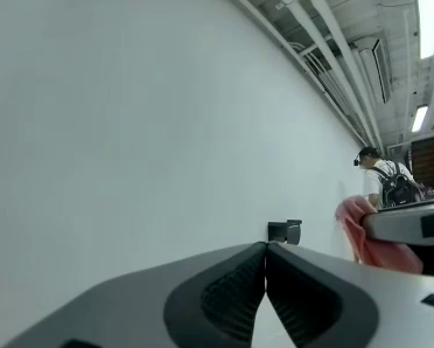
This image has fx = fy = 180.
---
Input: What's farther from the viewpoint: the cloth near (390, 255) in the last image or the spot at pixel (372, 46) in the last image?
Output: spot at pixel (372, 46) in the last image
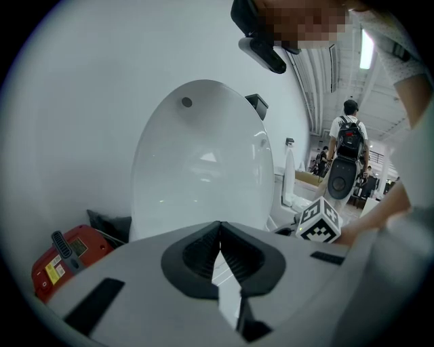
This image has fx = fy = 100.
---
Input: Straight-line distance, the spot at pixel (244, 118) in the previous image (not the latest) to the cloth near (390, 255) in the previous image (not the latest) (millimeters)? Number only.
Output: 822
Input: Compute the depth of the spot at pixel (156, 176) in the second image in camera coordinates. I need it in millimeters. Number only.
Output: 101
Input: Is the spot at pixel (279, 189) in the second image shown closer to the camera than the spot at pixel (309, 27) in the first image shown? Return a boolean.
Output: true
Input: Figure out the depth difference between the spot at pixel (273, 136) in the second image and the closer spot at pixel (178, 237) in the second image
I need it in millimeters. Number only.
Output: 962
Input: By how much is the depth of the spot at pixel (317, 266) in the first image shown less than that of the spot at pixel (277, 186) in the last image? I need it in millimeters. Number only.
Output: 623
